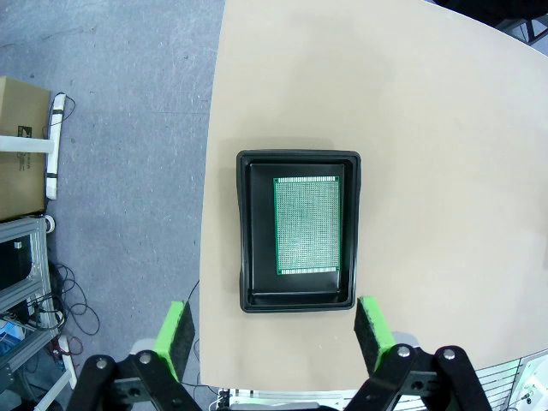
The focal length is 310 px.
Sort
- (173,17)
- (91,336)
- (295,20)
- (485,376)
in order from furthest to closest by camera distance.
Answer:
1. (91,336)
2. (173,17)
3. (485,376)
4. (295,20)

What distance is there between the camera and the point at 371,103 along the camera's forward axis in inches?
14.07

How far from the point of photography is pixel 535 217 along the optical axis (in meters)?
0.39

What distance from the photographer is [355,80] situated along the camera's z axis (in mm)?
353

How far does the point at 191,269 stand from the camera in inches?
50.00

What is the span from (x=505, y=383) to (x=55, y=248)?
187.0 centimetres

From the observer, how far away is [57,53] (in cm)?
110.5

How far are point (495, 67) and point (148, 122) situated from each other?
1203mm

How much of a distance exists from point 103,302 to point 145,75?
105.7 centimetres

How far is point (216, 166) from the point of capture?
361mm

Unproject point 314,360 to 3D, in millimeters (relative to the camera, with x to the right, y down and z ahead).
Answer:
(58, 215, 403)

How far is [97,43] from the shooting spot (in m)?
1.11

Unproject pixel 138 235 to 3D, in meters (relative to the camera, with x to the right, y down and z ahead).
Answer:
(-0.584, 0.112, 1.244)

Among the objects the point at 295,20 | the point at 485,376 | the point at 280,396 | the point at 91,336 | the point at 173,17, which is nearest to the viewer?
the point at 295,20

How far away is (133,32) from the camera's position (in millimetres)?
1116

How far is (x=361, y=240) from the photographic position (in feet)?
1.25

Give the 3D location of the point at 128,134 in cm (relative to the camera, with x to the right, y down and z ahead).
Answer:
(-61.3, -32.1, 118.3)

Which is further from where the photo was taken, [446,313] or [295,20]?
[446,313]

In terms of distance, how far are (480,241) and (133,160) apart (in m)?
1.24

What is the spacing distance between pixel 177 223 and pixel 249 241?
0.96 metres

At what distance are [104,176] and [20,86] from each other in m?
0.58

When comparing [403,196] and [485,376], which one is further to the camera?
[485,376]

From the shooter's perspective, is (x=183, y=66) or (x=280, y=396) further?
(x=183, y=66)
